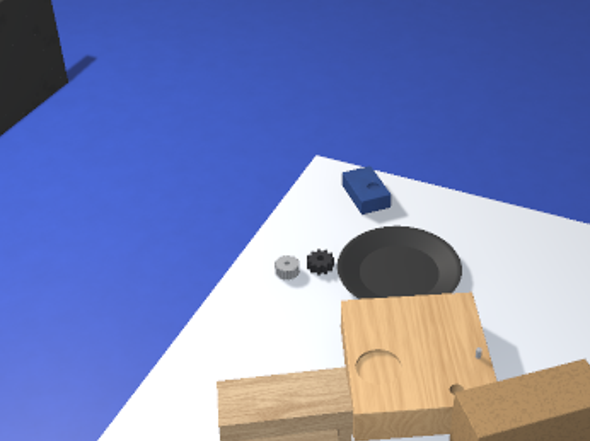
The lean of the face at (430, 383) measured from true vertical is 90°.
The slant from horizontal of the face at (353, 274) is 20°.
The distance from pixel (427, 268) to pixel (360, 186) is 17.7cm.
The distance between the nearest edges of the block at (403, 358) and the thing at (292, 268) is 10.8cm.
